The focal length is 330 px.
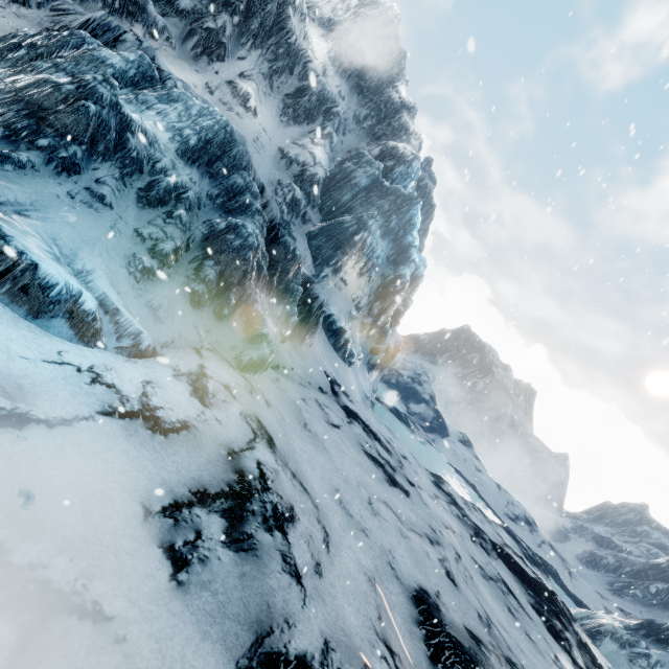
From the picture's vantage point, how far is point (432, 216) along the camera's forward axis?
146ft

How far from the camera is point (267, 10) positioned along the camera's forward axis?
22.1 meters

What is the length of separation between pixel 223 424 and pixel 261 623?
3298 millimetres

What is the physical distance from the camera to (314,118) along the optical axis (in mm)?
26516

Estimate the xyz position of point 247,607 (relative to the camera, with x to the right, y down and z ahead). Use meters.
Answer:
(-1.06, 3.32, 4.06)

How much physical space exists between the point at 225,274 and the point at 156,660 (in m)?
8.20

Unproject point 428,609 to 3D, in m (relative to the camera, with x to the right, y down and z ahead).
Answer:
(2.03, 5.99, 7.27)

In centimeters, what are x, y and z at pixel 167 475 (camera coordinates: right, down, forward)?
(-241, 203, 483)

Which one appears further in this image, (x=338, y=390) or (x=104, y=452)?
(x=338, y=390)

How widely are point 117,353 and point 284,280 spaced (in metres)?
8.02

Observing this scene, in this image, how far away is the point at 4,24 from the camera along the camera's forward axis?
10531 mm

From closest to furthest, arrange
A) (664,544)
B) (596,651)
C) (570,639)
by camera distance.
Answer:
(570,639) < (596,651) < (664,544)

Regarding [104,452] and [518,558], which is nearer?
[104,452]

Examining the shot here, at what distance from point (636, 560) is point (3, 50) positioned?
88350 mm

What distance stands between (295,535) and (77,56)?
12943mm

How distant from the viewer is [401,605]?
272 inches

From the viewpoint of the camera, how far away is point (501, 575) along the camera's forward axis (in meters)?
14.1

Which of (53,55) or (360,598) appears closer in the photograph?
(360,598)

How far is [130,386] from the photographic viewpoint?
550 cm

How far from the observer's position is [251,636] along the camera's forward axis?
3.84 meters

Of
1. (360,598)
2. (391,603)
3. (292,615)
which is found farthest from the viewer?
(391,603)

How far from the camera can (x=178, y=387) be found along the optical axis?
6410 mm

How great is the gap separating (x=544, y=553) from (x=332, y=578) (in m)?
47.8
